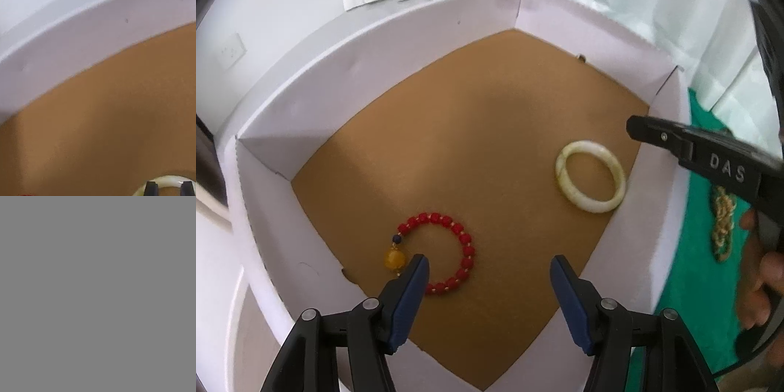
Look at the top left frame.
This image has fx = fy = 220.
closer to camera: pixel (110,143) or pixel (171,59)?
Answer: pixel (110,143)
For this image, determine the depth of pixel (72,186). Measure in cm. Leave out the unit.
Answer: 21.7
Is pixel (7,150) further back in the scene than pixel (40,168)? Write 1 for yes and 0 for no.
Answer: 1
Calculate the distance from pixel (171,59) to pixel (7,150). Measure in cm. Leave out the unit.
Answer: 26.4
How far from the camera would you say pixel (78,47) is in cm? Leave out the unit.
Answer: 32.3
